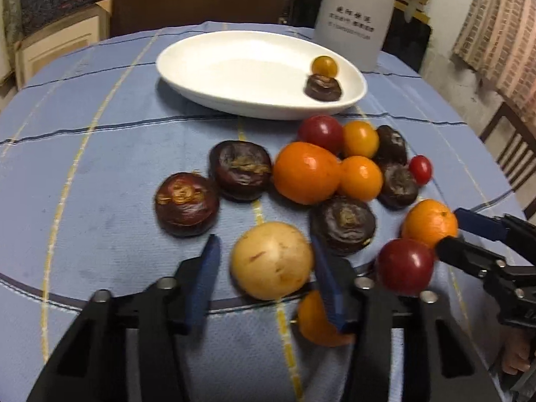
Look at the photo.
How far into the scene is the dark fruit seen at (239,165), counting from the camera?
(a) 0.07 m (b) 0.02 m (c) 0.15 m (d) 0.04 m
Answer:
c
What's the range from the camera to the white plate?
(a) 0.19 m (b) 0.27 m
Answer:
b
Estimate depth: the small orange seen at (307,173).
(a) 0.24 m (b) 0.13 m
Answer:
b
